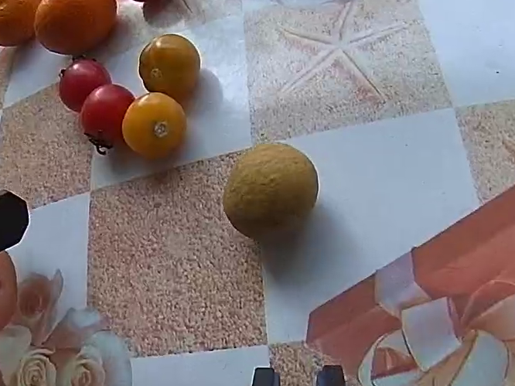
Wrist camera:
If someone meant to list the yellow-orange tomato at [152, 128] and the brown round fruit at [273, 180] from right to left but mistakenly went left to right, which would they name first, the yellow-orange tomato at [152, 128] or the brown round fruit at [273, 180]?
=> the yellow-orange tomato
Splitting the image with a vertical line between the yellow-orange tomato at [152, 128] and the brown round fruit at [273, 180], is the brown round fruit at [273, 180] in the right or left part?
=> right
